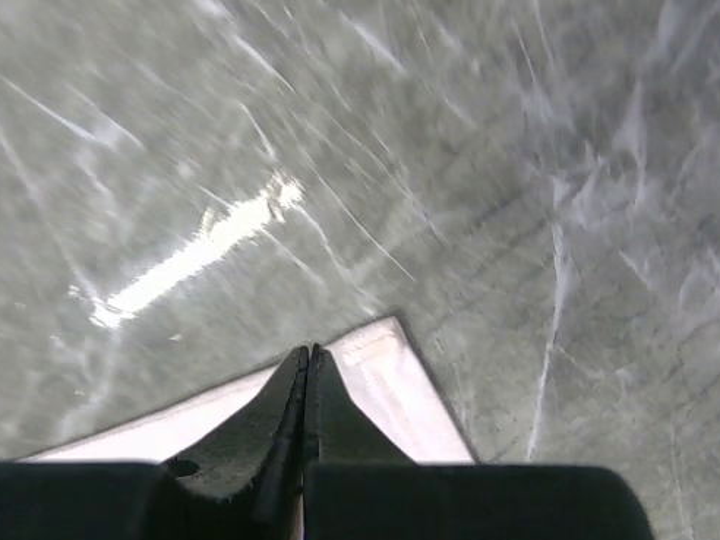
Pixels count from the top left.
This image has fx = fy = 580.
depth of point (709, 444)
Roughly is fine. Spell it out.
Twenty centimetres.
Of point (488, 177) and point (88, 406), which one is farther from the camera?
Point (88, 406).
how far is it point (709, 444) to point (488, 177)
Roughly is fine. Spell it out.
Twelve centimetres.
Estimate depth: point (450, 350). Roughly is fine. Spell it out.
Twenty-one centimetres.
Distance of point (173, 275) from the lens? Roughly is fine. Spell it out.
Twenty-two centimetres.
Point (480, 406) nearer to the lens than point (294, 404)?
No.
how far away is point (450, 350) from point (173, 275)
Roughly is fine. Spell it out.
Eleven centimetres.
